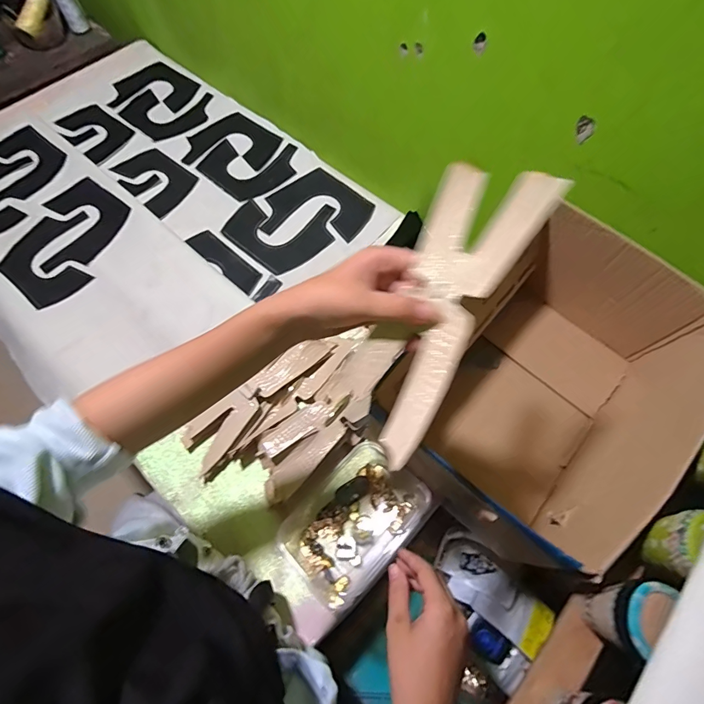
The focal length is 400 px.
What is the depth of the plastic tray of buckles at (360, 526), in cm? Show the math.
Endpoints: (411, 473), (306, 583)
Actual size ≈ 19.3 cm
Size in pixels = √((411 - 306)² + (583 - 473)²) = 152 px
Depth = focal length · actual size / size in pixels = 400 · 19.3 / 152 = 50.8 cm
